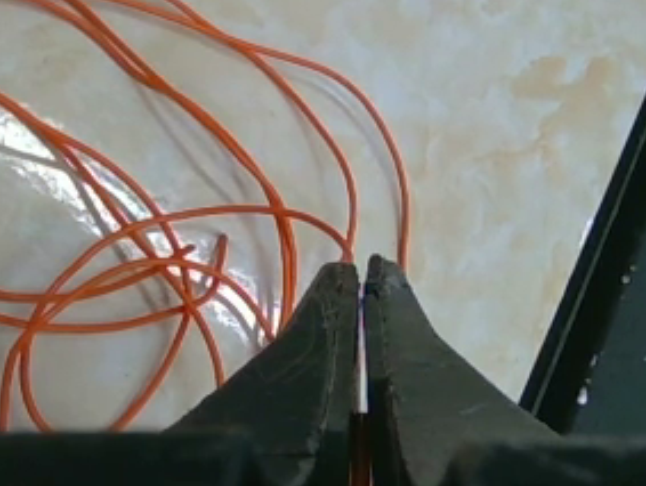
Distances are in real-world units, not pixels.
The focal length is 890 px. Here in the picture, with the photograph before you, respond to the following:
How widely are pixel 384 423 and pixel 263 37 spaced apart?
18.3cm

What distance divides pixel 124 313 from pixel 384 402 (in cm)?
14.0

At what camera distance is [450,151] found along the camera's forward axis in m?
0.277

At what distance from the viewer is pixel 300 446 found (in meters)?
0.076

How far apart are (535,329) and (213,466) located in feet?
0.845

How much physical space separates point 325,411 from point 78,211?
146 mm

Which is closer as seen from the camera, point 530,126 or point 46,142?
point 46,142

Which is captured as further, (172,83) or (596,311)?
(596,311)

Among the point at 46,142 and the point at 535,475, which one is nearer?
the point at 535,475

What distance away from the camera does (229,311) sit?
0.232 meters

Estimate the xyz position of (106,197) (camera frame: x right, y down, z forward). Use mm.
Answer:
(-53, -11, 221)

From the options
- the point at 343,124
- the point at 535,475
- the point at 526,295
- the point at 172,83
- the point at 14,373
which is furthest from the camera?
the point at 526,295

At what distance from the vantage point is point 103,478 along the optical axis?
0.034 meters

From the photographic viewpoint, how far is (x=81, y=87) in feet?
0.727

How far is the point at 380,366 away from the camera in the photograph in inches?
3.89

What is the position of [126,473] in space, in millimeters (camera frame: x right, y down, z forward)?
(-7, 9, 34)

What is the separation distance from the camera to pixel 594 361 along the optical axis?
290 mm

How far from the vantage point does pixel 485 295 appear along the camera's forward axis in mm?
275

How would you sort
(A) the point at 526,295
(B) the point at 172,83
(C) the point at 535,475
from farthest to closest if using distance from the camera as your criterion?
(A) the point at 526,295, (B) the point at 172,83, (C) the point at 535,475

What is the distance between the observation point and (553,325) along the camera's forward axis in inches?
11.42

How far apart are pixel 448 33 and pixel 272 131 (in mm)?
76

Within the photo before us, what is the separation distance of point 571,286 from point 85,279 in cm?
16.2

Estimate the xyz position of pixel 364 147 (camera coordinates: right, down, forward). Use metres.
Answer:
(0.012, -0.028, 0.261)
